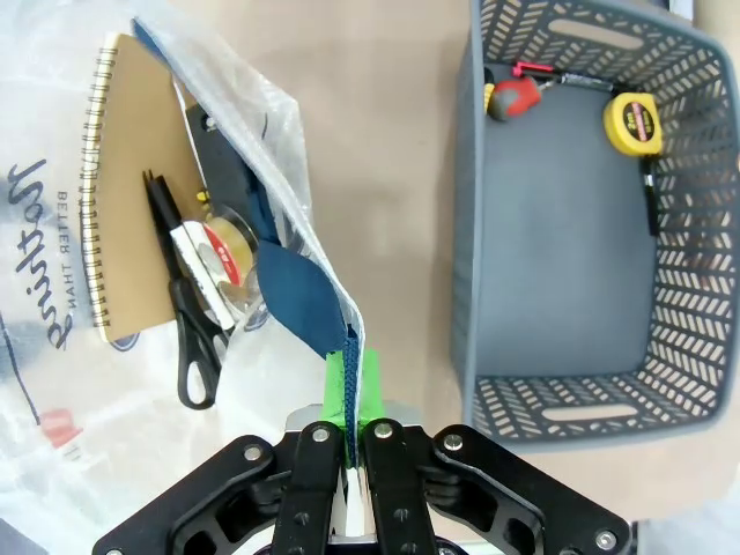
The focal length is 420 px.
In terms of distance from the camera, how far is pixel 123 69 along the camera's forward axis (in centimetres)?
21.8

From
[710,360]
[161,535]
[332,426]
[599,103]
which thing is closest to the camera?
[161,535]

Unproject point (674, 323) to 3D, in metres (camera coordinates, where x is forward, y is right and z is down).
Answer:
(0.318, 0.284, 0.035)

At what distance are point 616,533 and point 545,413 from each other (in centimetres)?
25.9

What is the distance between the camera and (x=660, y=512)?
1.255 feet

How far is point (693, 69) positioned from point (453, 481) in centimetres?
36.0

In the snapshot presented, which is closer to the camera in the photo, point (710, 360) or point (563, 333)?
point (710, 360)

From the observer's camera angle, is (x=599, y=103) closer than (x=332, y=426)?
No

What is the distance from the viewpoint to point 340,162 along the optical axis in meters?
0.360

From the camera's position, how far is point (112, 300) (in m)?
0.242

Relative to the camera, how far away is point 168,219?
264mm

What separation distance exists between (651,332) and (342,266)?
1.041ft

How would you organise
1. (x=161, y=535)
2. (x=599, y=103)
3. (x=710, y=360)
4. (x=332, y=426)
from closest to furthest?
(x=161, y=535)
(x=332, y=426)
(x=710, y=360)
(x=599, y=103)

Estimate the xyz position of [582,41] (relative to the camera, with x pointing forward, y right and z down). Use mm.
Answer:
(264, 169, -195)

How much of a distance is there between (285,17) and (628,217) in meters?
0.394

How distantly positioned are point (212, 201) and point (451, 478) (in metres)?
0.260

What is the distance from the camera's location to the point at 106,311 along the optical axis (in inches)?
9.39

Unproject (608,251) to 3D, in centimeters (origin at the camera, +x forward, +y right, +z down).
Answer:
(35.8, 22.9, -3.3)

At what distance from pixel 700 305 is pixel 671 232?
8.0cm

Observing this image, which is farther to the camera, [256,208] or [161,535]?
[256,208]

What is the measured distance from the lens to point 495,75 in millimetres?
337

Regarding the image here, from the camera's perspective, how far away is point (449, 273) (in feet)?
1.194

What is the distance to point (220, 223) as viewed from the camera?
27.4cm
